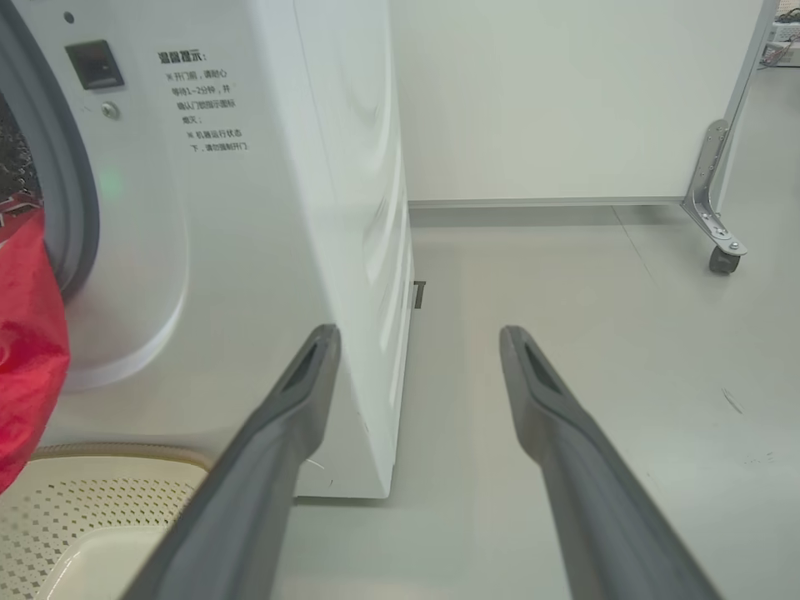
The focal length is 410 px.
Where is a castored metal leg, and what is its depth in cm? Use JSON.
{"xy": [727, 252], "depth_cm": 69.7}
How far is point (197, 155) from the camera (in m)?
0.201
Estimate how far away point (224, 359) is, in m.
0.301
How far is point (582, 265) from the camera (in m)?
0.773
